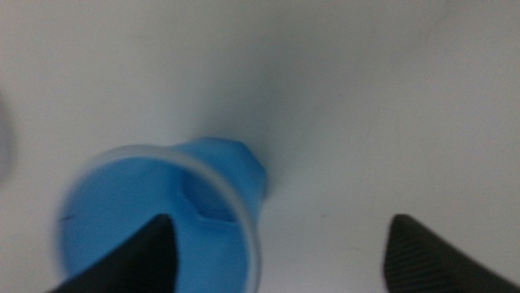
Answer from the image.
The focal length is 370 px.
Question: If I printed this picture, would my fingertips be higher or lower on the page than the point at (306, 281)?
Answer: higher

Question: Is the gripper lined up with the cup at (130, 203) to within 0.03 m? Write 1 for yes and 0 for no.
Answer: 0

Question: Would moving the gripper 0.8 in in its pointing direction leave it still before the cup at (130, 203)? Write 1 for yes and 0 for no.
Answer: 1

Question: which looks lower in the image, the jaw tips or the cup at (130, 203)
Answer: the jaw tips

